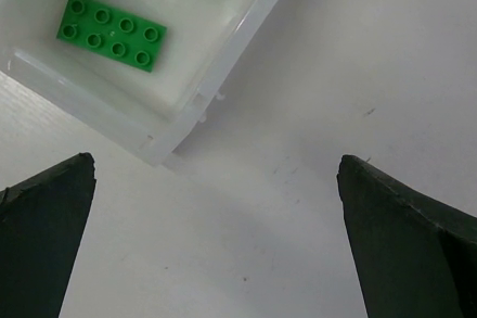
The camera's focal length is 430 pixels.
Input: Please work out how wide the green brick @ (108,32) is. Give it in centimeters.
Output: 3.1
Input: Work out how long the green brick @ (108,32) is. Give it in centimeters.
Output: 6.3
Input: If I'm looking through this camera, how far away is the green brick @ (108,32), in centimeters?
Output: 27.1
